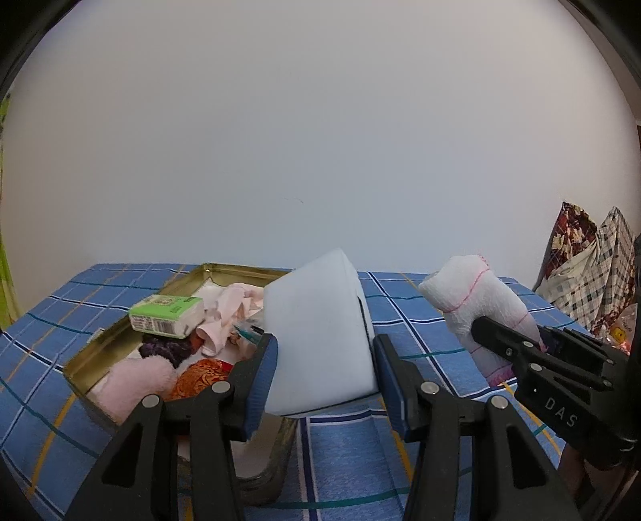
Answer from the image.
1. Estimate the distance from the camera to the spot at pixel x=326, y=242. I need it in m.
0.470 m
2. how far between the spot at pixel x=124, y=216 and the spot at pixel x=527, y=215
I need it in m.
0.988 m
3. Guess how far the spot at pixel x=276, y=213 is from the lens. I need it in m.
0.439 m
